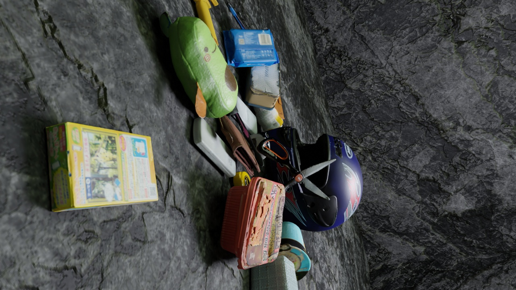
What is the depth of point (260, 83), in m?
0.973
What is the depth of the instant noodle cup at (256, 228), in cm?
71.4
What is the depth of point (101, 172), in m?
0.408
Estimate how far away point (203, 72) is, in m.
0.627
